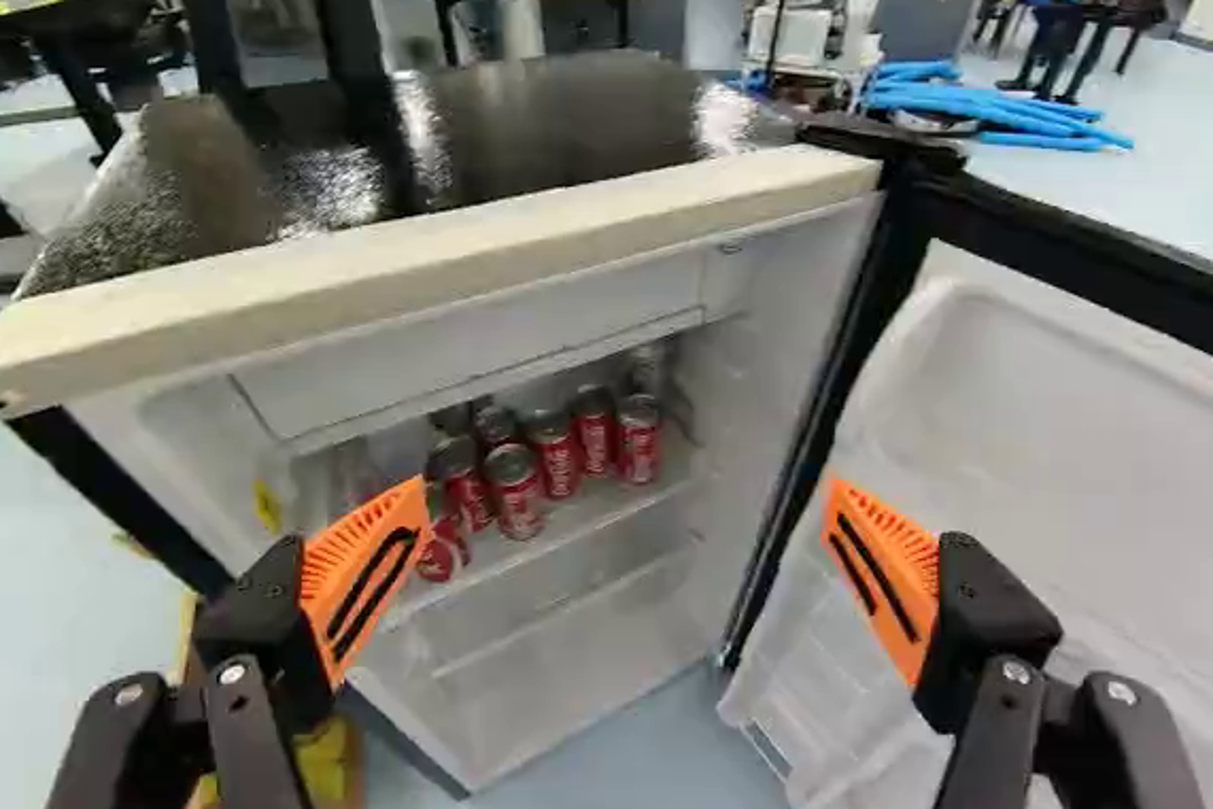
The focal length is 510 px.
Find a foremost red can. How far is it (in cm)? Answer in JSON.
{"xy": [549, 434], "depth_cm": 54.1}
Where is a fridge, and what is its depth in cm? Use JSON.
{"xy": [1046, 381], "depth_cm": 27.0}
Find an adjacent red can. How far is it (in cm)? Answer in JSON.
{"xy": [510, 468], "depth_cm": 50.7}
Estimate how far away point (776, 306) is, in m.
0.43
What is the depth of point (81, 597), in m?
0.87
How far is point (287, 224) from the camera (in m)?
0.23
